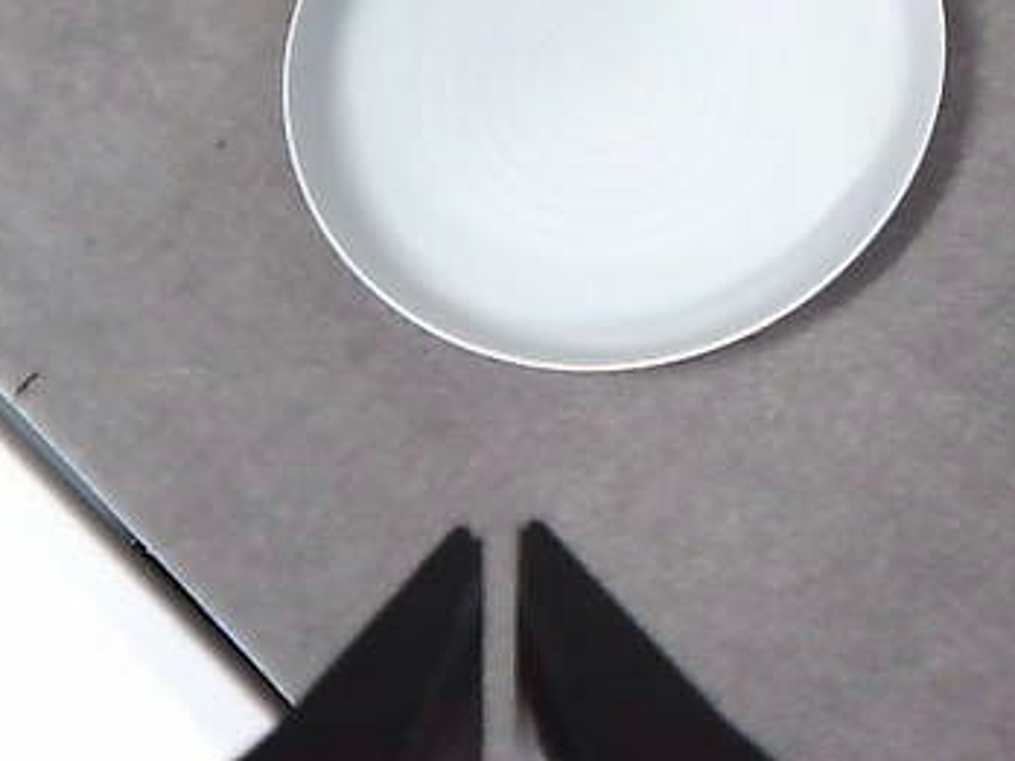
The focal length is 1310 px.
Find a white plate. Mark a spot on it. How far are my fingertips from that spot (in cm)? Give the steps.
Where the fingertips would meet: pixel (503, 568), depth ≈ 12.3 cm
White plate: pixel (616, 65), depth ≈ 38.1 cm
Ahead = object depth − fingertip depth = 38.1 − 12.3 = 25.8 cm
Right of the fingertips ≈ 3.5 cm
Down from the fingertips ≈ -8.4 cm
Total distance = √(ahead² + right² + down²) = √(25.8² + 3.5² + (-8.4)²) = 27.4 cm
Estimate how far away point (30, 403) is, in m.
0.390
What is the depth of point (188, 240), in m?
0.396
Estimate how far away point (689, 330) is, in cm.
34.6
